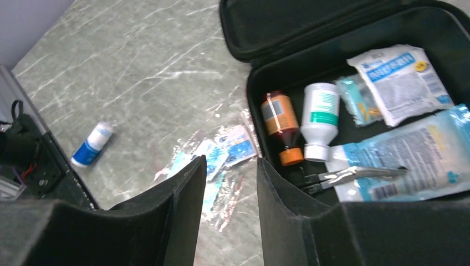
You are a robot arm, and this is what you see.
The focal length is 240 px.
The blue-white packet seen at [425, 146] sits 286 mm from the camera.
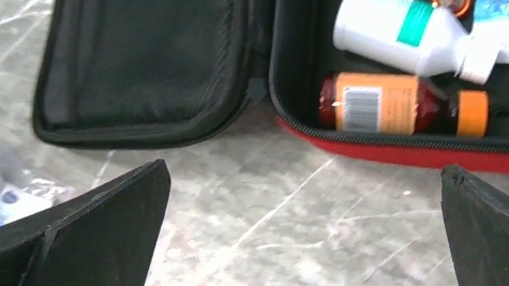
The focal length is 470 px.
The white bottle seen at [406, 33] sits 282 mm from the camera.
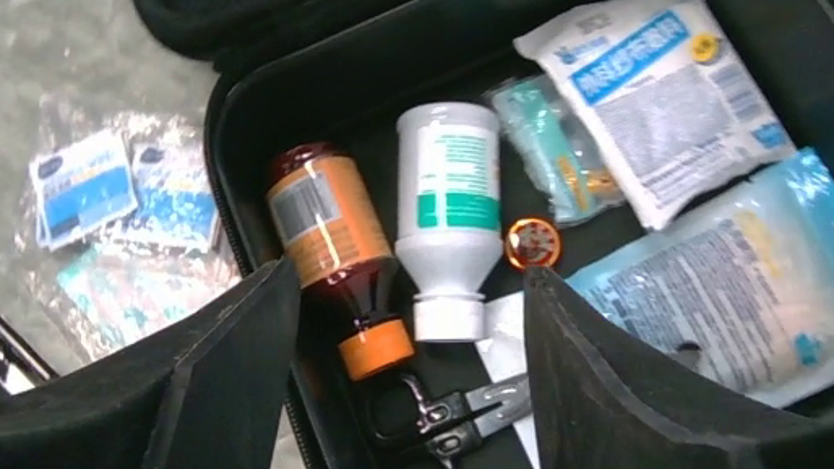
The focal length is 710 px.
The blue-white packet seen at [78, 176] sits 357 mm from the camera.
